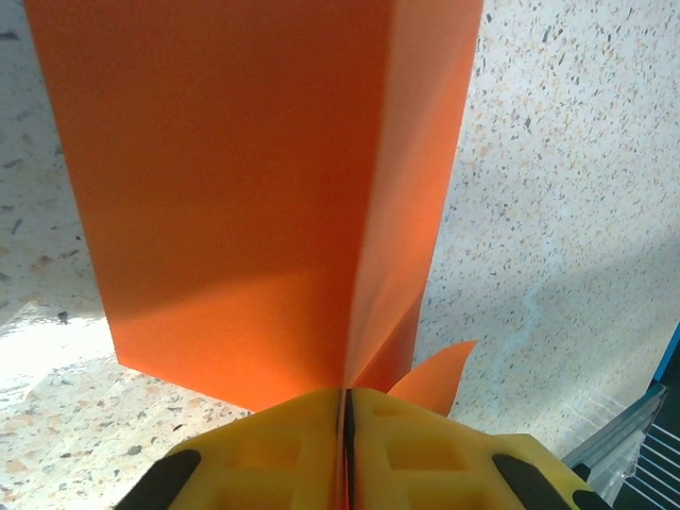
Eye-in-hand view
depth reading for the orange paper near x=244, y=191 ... 0.098 m
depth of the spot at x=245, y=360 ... 0.121 m
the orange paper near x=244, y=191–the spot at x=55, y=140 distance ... 0.039 m
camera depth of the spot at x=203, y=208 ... 0.097 m
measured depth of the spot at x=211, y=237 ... 0.100 m
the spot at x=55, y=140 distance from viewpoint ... 0.082 m
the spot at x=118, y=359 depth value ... 0.106 m
